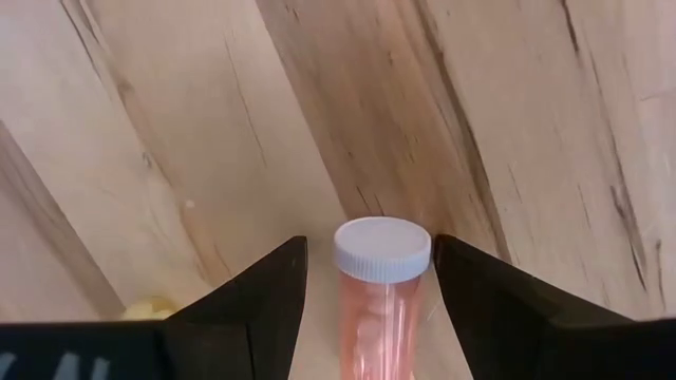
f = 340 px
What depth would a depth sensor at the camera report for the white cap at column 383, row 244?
Approximately 10 centimeters
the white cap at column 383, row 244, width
Approximately 3 centimeters
